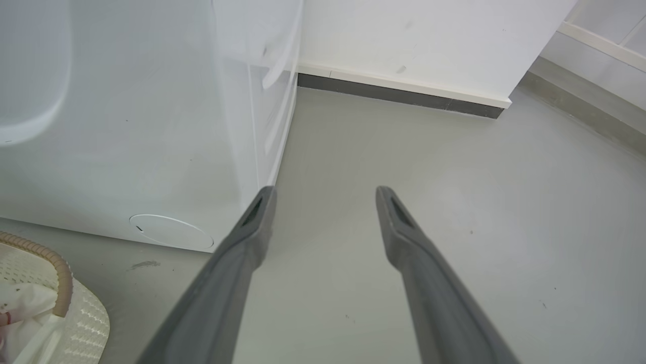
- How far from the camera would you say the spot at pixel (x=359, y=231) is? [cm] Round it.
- 50 cm
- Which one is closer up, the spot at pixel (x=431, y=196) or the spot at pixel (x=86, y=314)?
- the spot at pixel (x=86, y=314)
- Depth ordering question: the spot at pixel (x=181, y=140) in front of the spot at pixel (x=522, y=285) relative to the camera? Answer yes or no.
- yes
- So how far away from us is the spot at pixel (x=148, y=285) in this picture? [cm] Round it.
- 39 cm
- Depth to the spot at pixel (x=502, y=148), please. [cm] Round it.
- 74 cm
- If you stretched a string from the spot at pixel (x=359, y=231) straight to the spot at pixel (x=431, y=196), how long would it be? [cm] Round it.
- 21 cm
